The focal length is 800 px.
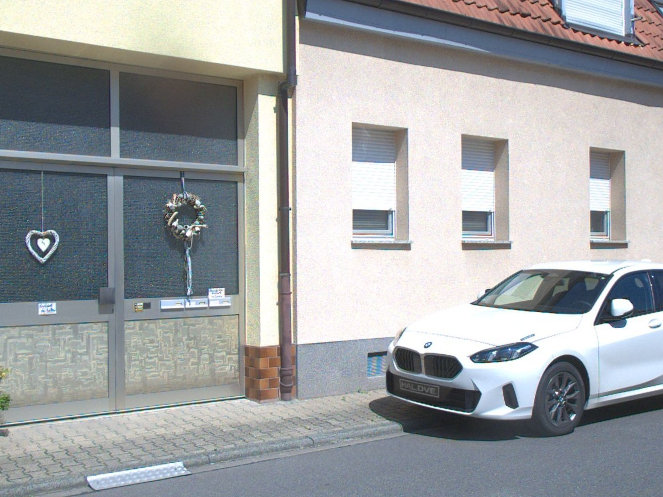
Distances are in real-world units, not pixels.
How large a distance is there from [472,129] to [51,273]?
212 inches

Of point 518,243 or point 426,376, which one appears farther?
point 518,243

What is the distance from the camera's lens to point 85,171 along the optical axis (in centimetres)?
758

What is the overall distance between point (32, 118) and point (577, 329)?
531 cm

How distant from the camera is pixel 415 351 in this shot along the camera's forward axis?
7.37 m

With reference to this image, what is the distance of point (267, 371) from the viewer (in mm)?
8368

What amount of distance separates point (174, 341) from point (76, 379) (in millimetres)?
1038

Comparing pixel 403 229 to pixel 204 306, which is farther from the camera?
pixel 403 229

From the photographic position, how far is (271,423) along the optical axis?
8.22 m

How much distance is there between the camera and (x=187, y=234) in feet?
26.5

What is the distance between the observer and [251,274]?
8573 millimetres

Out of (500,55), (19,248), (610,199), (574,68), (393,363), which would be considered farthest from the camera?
(610,199)

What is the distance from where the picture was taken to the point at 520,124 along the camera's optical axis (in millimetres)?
10597

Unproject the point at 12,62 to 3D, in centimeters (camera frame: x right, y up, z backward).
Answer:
(-289, 160, -723)

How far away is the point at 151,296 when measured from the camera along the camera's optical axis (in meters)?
7.95

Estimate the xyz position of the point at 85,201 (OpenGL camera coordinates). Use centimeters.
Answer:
(-232, 42, -752)

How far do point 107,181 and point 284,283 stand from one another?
208cm

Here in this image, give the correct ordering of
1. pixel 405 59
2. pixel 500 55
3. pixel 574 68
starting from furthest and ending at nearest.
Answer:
pixel 574 68 → pixel 500 55 → pixel 405 59

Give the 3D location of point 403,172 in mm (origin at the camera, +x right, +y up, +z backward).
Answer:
(859, 868, -9621)

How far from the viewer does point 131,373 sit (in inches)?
308

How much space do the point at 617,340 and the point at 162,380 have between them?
14.4ft

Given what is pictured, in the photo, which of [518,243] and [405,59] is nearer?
[405,59]

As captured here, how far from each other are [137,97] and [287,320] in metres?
2.64
